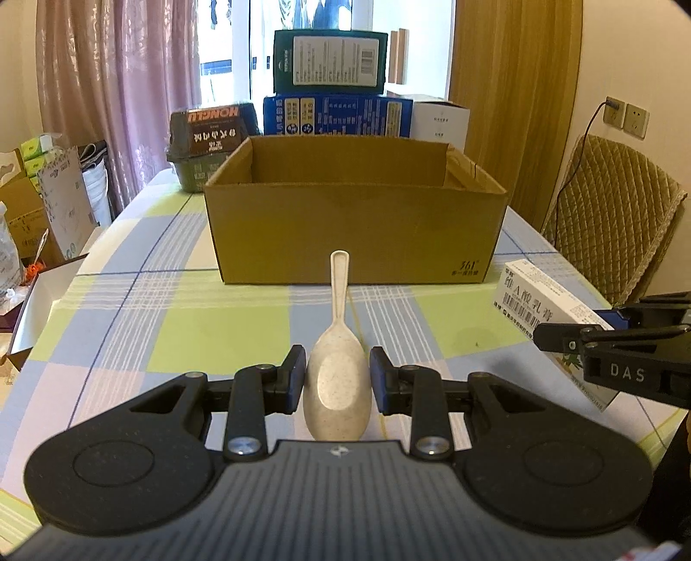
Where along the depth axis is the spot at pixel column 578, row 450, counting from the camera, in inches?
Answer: 1.9
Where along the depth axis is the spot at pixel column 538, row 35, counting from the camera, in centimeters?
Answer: 61.1
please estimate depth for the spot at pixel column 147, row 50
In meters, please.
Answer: 1.048
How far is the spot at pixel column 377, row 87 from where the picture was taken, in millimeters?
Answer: 517
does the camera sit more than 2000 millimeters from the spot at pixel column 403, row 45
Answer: No
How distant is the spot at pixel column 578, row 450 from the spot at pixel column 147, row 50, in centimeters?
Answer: 178.8
